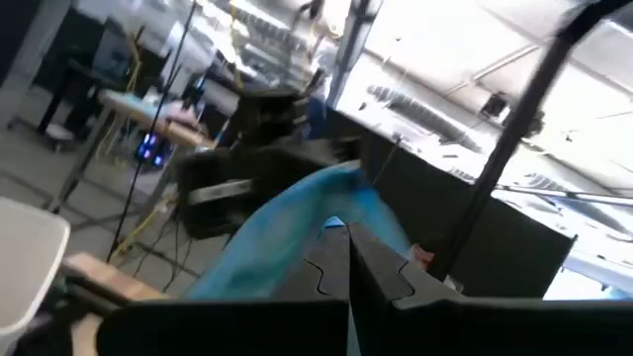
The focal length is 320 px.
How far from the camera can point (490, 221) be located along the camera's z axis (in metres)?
2.570

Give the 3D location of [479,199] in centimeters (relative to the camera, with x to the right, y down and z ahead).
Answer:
(32.4, 3.6, 64.7)

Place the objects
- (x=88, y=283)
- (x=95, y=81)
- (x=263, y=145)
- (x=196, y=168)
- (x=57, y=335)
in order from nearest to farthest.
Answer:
(x=196, y=168) < (x=263, y=145) < (x=57, y=335) < (x=88, y=283) < (x=95, y=81)

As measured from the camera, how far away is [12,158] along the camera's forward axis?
8.785ft

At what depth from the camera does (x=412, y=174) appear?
2617mm

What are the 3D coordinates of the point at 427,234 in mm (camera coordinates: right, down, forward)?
(876, 433, 2585)

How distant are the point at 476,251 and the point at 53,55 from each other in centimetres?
467.8

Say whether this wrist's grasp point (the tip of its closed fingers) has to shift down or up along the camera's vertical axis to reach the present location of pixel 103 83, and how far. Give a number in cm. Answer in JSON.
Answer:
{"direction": "up", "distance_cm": 110.5}

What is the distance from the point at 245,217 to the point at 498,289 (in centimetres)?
288.5

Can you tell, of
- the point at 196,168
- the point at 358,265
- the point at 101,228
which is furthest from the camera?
the point at 101,228

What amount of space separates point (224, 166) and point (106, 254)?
2.418 m

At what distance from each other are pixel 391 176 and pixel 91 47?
3.543m

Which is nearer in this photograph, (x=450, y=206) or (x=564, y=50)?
(x=564, y=50)

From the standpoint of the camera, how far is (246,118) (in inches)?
10.46

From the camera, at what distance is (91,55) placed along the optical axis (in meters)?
3.514

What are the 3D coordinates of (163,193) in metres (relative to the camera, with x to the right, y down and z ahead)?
(-1.185, 0.092, 2.434)

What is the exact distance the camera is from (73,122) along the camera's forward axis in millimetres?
3475

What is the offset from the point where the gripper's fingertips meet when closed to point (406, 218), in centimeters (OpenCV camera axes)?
(70.1, 27.9, 249.0)

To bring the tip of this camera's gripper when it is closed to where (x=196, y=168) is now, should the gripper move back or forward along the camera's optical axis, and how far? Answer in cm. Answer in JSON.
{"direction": "forward", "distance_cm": 12.0}

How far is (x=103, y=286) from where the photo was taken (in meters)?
0.733

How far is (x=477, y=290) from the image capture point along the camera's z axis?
2559 mm

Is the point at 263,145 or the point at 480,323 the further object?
the point at 263,145

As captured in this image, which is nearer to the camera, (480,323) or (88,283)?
(480,323)

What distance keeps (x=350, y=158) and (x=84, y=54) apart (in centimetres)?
434.8

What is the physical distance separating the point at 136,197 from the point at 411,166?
2382mm

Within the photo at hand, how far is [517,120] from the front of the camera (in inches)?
25.43

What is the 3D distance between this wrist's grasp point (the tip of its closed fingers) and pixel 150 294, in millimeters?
869
